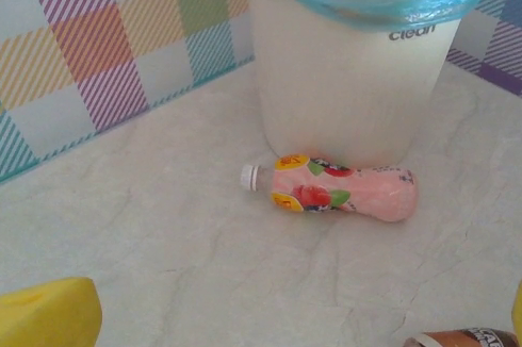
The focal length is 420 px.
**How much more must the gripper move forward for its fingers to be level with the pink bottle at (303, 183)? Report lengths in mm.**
342 millimeters

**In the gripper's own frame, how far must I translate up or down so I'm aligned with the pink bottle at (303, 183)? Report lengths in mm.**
down by 181 millimeters

